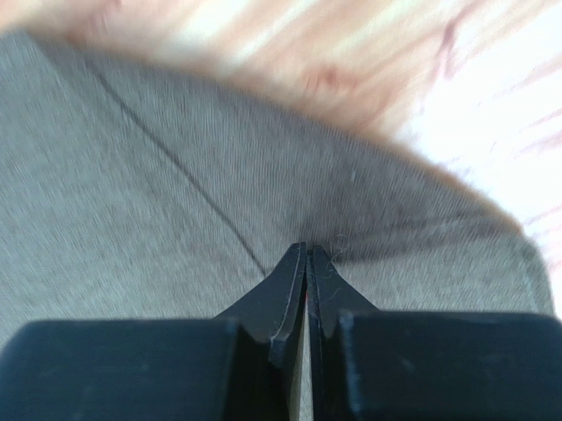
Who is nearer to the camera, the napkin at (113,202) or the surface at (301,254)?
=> the surface at (301,254)
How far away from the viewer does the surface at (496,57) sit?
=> approx. 11.5cm
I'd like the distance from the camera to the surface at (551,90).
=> approx. 11.5cm
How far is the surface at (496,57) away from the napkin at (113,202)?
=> approx. 15.9cm
